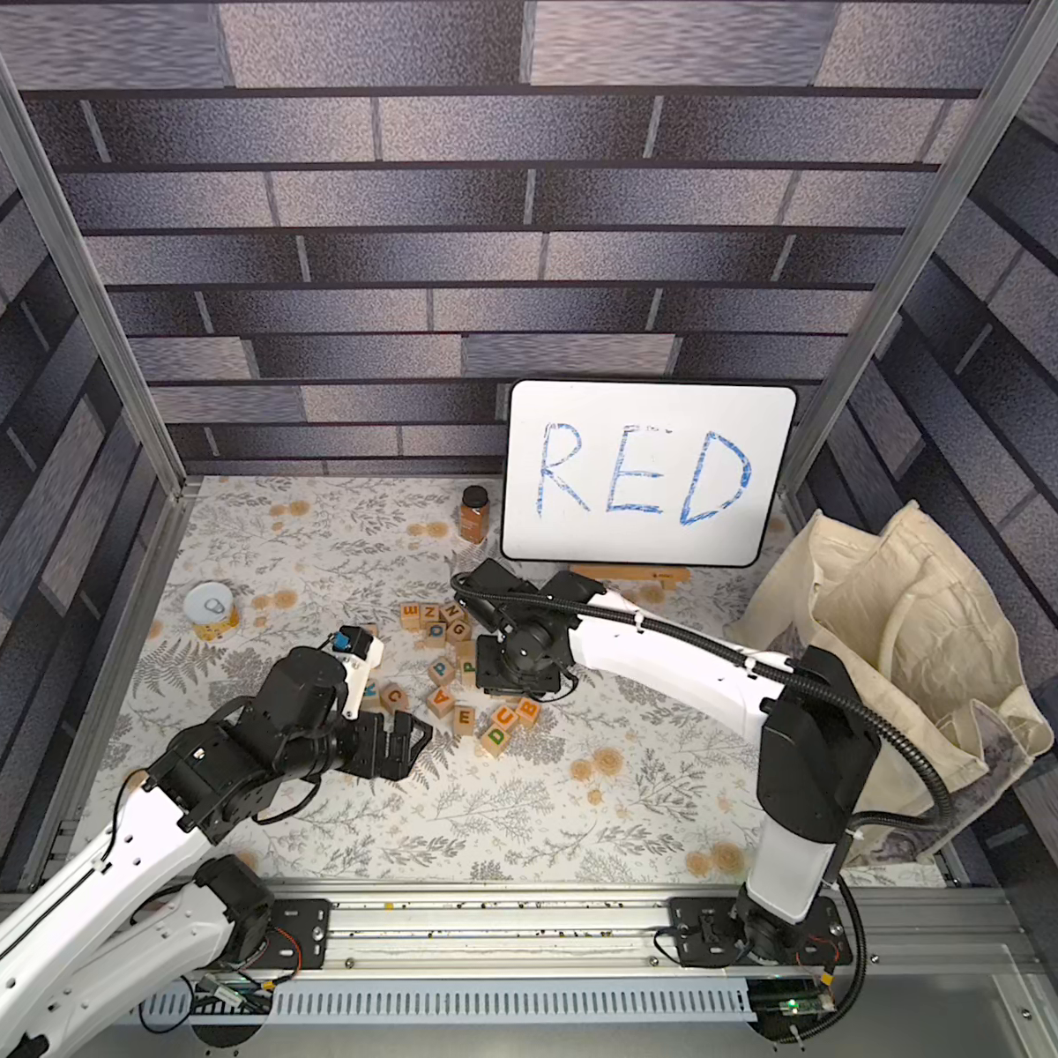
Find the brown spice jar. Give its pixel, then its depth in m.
(474, 510), 1.081 m
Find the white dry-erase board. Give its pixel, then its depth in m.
(595, 472), 0.980 m
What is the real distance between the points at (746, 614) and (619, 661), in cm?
52.8
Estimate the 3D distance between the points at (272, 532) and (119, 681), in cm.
34.2
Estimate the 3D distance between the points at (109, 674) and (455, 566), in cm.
58.9
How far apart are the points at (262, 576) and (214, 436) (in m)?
0.30
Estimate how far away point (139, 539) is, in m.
1.16
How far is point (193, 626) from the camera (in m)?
0.99
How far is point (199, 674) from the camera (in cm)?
97.9
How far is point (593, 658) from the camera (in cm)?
58.0
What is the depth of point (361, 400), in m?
1.14
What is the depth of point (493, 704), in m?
0.94
